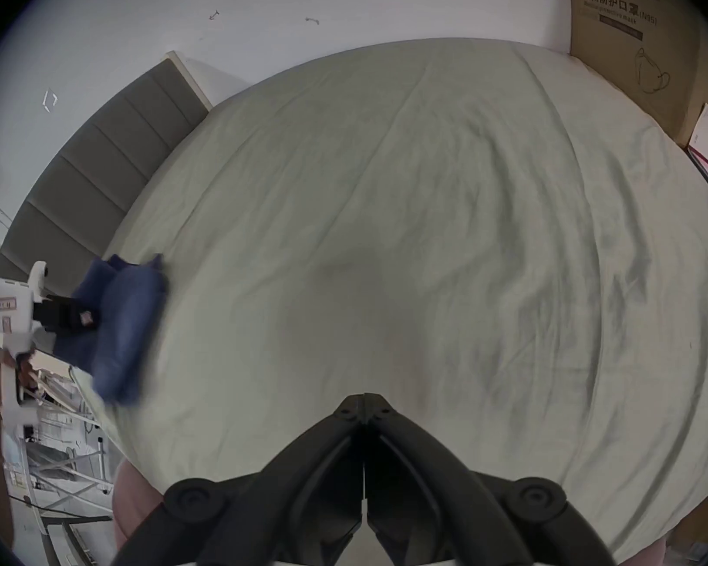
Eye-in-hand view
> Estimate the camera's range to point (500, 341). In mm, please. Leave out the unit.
130
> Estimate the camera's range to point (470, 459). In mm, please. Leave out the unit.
104
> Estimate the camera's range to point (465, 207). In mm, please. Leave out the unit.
181
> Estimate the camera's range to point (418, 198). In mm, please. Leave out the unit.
198
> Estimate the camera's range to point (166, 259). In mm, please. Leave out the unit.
285
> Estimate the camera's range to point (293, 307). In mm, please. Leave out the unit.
185
